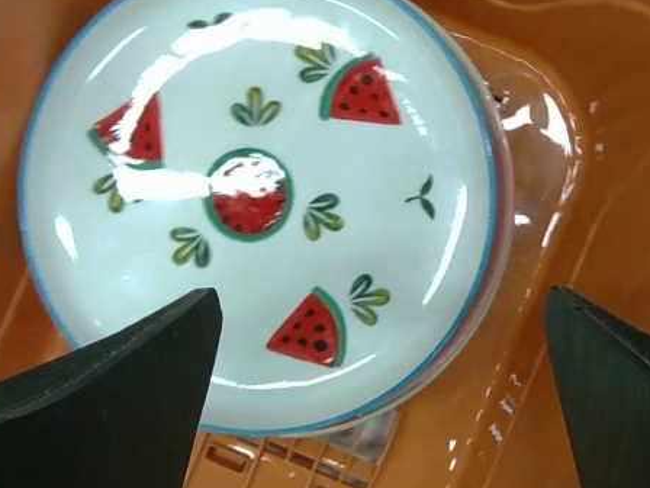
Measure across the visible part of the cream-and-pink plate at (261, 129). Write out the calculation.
Physical size ≈ 20.8 cm
Edges: (60, 61), (471, 316)
Size in the image = √((471 - 60)² + (316 - 61)²) = 484 px
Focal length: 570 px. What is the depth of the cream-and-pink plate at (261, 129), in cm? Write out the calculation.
Distance = focal length · physical size / size in the image = 570 · 20.8 / 484 = 24.5 cm
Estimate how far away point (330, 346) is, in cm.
25.0
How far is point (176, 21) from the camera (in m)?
0.255
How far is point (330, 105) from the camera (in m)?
0.250
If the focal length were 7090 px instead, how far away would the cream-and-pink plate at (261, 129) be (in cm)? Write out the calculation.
Distance = focal length · physical size / size in the image = 7090 · 20.8 / 484 = 304.7 cm
